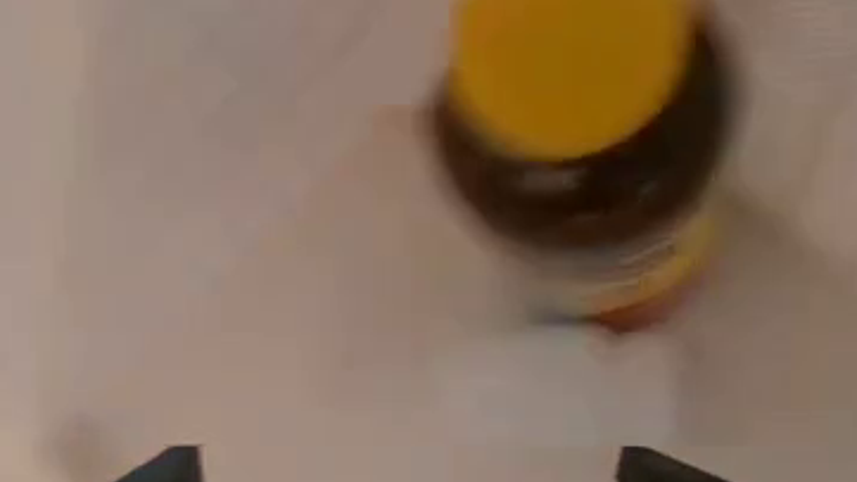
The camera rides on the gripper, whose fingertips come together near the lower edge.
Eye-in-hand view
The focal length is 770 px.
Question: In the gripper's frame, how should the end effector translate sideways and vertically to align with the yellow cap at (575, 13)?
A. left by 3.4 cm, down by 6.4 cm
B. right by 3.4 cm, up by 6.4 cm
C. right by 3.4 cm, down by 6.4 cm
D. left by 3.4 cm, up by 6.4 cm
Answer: B. right by 3.4 cm, up by 6.4 cm

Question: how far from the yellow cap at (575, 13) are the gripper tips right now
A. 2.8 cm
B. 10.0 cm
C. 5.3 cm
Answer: B. 10.0 cm

